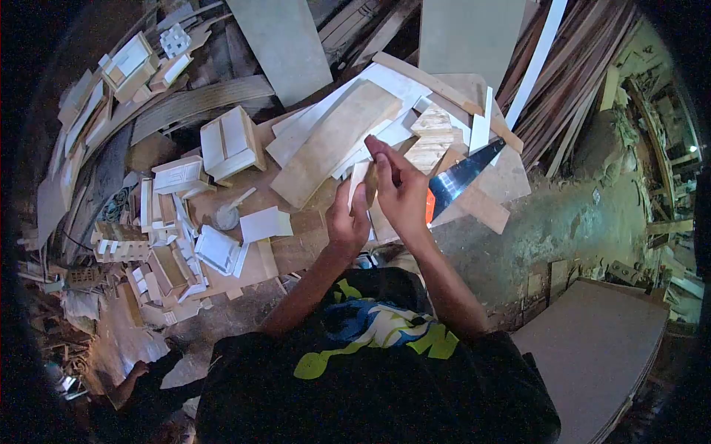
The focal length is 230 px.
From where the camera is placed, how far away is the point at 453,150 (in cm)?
66.3

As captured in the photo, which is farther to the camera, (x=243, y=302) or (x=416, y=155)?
(x=243, y=302)

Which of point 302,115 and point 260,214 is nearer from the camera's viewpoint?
point 260,214

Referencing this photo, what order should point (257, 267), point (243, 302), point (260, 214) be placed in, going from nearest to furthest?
point (260, 214), point (257, 267), point (243, 302)

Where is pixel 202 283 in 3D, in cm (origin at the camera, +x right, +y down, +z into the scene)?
(-52.4, 19.7, 60.1)

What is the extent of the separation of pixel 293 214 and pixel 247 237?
0.167 meters

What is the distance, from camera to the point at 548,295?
1.295m

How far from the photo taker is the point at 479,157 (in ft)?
2.221

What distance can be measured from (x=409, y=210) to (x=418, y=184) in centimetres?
3.6

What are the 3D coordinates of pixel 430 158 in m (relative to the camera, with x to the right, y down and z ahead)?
(0.210, -0.201, 0.655)

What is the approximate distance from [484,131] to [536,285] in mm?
1344

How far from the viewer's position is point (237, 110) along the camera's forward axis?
0.537m

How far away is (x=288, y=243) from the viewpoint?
2.172 feet

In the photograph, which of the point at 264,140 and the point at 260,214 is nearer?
the point at 260,214

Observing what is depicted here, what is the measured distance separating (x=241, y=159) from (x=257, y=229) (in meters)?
0.207

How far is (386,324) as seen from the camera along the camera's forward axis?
31.4cm

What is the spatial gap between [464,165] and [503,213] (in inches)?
8.14

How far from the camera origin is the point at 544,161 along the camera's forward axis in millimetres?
1354

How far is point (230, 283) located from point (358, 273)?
0.440 m

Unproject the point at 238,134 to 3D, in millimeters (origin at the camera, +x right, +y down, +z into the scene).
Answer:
(-347, -252, 538)

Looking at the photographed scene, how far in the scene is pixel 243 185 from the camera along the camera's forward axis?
2.156 feet

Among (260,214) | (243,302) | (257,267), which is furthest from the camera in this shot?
(243,302)

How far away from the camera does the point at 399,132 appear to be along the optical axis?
666 millimetres
